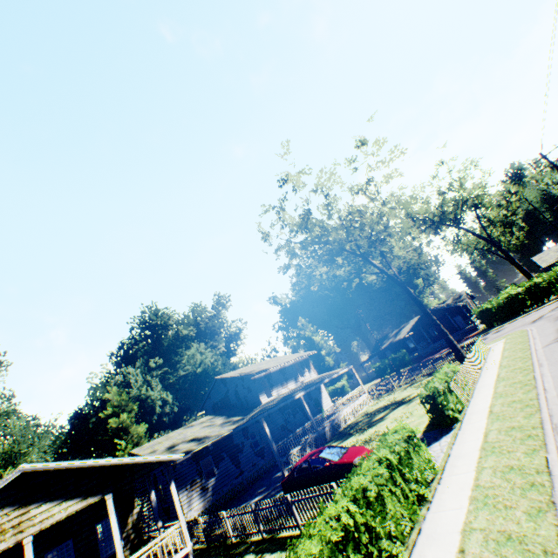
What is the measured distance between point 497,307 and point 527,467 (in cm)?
3851

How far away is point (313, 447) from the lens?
73.9 ft

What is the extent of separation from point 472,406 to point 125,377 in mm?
43846

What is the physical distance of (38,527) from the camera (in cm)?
990

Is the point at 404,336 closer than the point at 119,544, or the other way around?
the point at 119,544

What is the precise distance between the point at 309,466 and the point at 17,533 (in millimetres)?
11140

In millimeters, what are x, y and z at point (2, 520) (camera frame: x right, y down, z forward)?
(-9441, 8222, 9516)

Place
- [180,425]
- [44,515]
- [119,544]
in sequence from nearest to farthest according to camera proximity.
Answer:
[44,515] < [119,544] < [180,425]

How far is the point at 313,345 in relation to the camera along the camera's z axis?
61.0 m

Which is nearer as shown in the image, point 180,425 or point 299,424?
point 299,424

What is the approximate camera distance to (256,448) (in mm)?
25125

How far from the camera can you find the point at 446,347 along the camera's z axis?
145 feet

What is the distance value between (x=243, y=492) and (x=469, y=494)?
65.0 ft

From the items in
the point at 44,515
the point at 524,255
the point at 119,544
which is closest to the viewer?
the point at 44,515

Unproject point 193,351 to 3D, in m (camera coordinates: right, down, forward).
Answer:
(-12.14, 10.40, 39.84)

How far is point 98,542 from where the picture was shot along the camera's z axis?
13930 millimetres

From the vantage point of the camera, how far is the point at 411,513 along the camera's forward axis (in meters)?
7.51

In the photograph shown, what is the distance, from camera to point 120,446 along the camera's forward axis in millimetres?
31047

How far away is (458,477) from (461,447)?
2.06m

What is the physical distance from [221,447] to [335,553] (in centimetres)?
1992

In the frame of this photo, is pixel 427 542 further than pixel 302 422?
No

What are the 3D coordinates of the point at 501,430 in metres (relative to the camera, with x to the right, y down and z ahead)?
(7.92, 5.38, 9.92)

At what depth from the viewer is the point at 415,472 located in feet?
28.7
